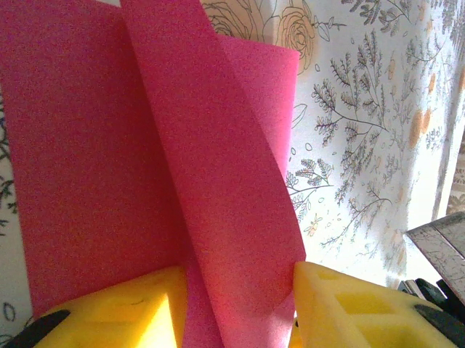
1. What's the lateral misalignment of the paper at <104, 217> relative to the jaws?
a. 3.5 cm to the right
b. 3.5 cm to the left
b
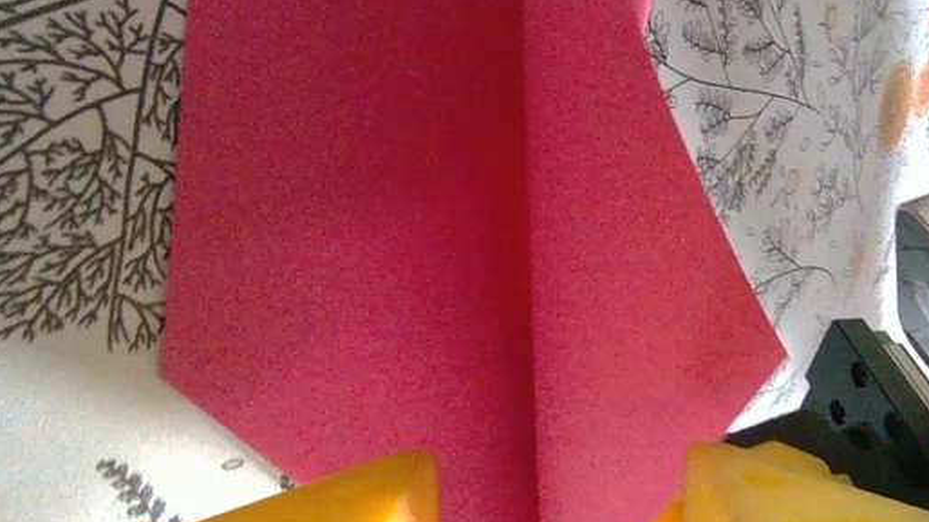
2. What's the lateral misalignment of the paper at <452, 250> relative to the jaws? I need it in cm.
1.8 cm to the left
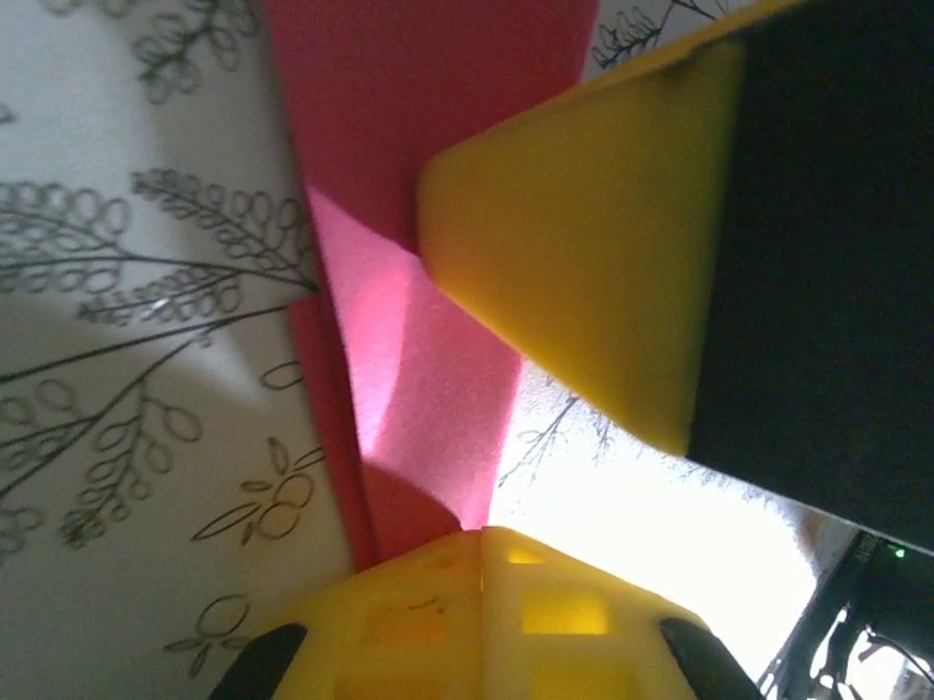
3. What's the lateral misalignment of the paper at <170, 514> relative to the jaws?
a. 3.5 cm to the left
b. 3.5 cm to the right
a
